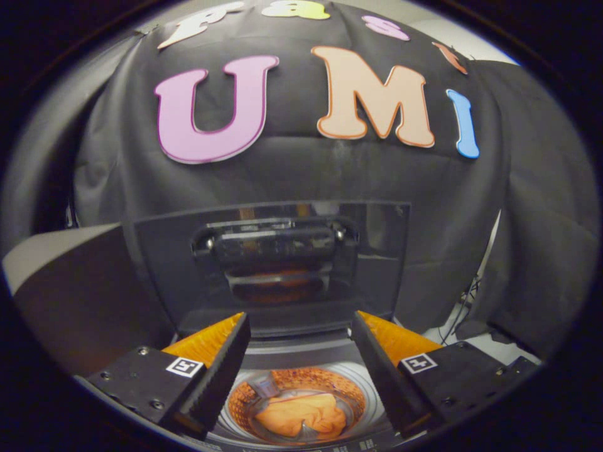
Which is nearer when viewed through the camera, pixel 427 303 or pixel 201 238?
pixel 201 238

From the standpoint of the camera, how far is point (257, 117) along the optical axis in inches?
13.91

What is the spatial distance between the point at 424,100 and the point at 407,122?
121 millimetres

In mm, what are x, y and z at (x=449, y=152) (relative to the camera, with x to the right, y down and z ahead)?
(404, -239, 422)

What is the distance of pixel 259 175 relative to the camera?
15.60 inches

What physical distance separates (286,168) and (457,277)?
0.72m

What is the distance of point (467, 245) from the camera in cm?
53.5

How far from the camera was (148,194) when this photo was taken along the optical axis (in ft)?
1.23

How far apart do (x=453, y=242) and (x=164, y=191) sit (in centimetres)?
80.5

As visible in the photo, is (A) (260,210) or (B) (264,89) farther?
(B) (264,89)

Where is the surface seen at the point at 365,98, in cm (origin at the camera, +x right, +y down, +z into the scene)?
(13.8, -32.4, 35.4)

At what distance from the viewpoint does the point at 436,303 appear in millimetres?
606

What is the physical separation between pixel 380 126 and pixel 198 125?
0.39m

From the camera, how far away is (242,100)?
0.34m

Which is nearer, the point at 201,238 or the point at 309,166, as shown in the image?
the point at 201,238

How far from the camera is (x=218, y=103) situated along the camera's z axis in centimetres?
33.1

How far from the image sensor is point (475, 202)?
0.48 meters
